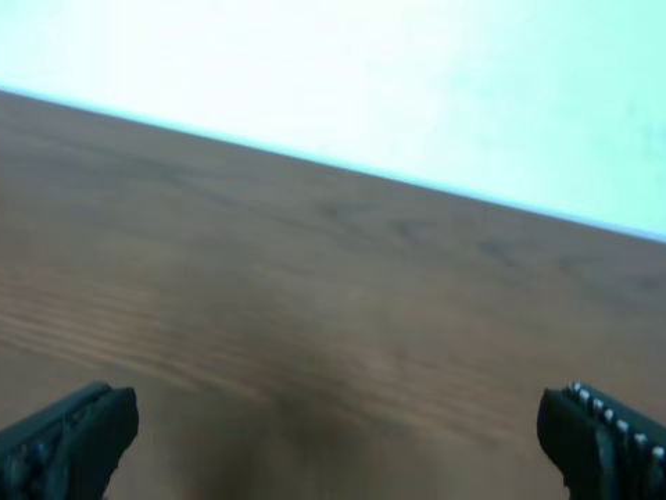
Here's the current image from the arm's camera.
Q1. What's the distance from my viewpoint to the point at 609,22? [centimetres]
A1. 45.6 cm

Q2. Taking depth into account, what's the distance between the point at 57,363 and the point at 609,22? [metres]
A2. 0.600 m

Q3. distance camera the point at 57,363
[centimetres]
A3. 34.1 cm

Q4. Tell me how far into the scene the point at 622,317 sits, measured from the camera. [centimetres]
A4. 49.1 cm

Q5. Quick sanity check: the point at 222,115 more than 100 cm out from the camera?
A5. no

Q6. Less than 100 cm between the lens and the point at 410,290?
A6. yes

